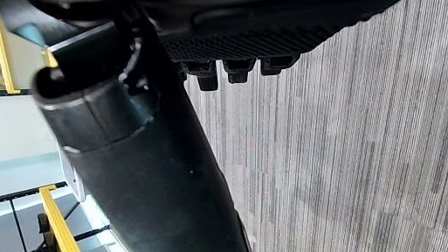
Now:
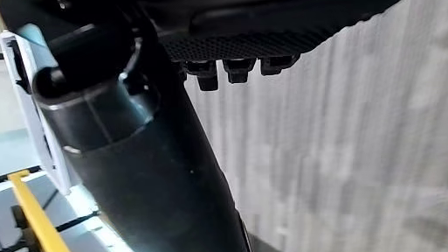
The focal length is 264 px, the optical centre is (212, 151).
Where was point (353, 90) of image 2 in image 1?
[290, 124]
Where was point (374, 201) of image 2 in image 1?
[311, 212]
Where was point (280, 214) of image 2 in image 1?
[251, 224]
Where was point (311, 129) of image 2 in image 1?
[267, 154]
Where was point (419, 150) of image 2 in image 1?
[334, 170]
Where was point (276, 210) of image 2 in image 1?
[247, 222]
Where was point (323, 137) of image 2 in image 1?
[275, 160]
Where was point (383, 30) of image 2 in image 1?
[303, 81]
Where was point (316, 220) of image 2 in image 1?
[275, 230]
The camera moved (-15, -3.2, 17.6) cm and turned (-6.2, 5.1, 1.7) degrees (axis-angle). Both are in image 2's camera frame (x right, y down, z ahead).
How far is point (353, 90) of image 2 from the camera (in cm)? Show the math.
Same point in image 1: (290, 124)
Lens distortion: small
With the camera's turn undone = (290, 124) rotated by (6.2, -5.1, -1.7) degrees = (265, 94)
Disparity in x = 265 - 353 = -88 px
Pixels from centre = 265 - 212 = 53 px
Depth = (focal length × move right - pixels from centre × move ahead) / disparity = (264 × (-15) - 53 × 17.6) / (-88) = (-3960 - 932.8) / (-88) = -4892.8 / (-88) = 55.6 cm
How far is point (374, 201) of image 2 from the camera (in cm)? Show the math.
Same point in image 1: (311, 212)
Lens distortion: small
With the camera's turn undone = (311, 212) rotated by (6.2, -5.1, -1.7) degrees = (285, 179)
Disparity in x = 285 - 374 = -89 px
Pixels from centre = 285 - 212 = 73 px
Depth = (focal length × move right - pixels from centre × move ahead) / disparity = (264 × (-15) - 73 × 17.6) / (-89) = (-3960 - 1284.8) / (-89) = -5244.8 / (-89) = 58.9 cm
